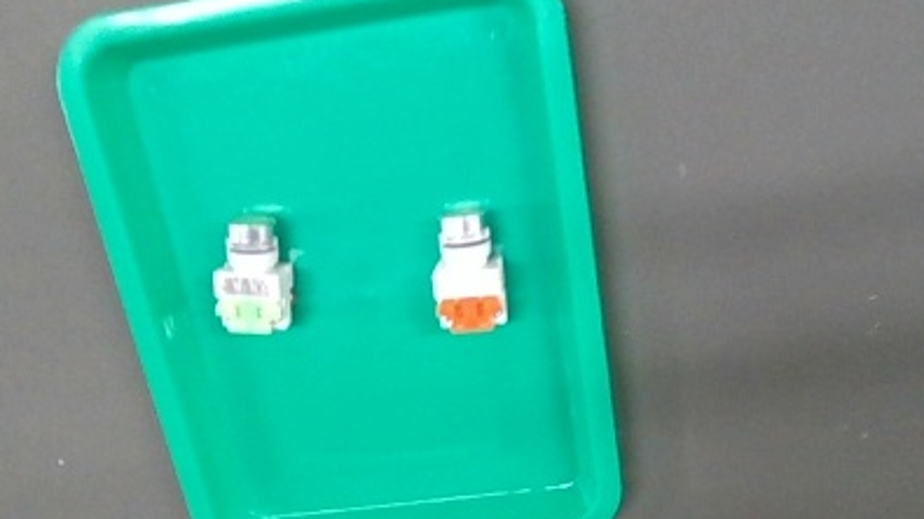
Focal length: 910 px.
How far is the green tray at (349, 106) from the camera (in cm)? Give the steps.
True size ≈ 26.3 cm
Edge pixels: (128, 313), (589, 236)
Size in pixels = √((589 - 128)² + (313 - 236)²) = 467 px
Depth = focal length · true size / size in pixels = 910 · 26.3 / 467 = 51.2 cm
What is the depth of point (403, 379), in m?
0.549
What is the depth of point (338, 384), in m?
0.553
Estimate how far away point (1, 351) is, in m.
0.557
